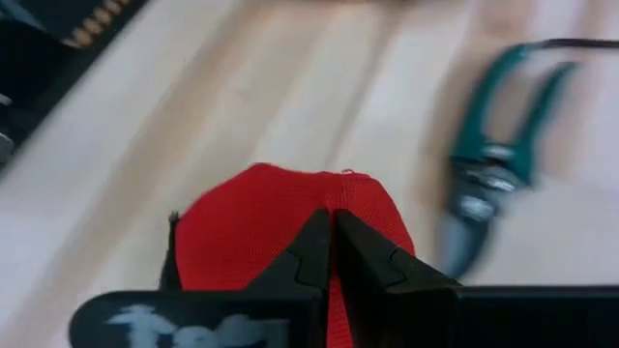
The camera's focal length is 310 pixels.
Say how far the surface at 101,132 is from the surface at 194,44. I need it in centimetres.
Answer:
9 cm
delta depth the surface at 417,18 vs the surface at 157,264 (centimetres)?
Answer:
6 cm
What distance is the surface at 194,44 from the camera at (centimetres)?
Answer:
23 cm
Estimate the depth separation of the surface at 63,119 relative to the surface at 439,247. I need it in centimetres.
Answer:
4 cm
What distance separates the surface at 191,85 from the camera (centimetres)?
Answer:
21 cm
Please tell me the depth of the surface at 101,132 as seen from the camera. I need it in centimetres.
Answer:
20 cm
Estimate the distance that separates the surface at 157,264 and the surface at 191,85. I need it in centimetres.
Answer:
12 cm
Based on this photo, what's the distance between the surface at 417,18 and the surface at 63,119 (centimetres)?
Answer:
26 cm
